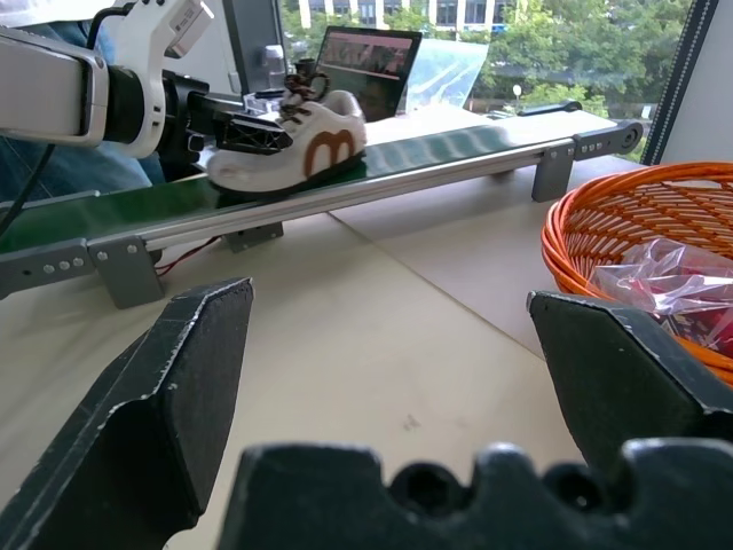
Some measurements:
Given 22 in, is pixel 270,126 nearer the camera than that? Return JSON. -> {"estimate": true}
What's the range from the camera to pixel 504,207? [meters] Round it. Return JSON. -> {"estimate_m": 0.47}
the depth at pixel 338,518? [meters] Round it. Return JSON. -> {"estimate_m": 0.04}
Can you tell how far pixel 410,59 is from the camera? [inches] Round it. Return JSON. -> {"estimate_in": 31}
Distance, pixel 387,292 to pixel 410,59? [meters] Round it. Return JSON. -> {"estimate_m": 0.57}
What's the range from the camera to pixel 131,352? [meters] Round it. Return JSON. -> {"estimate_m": 0.07}
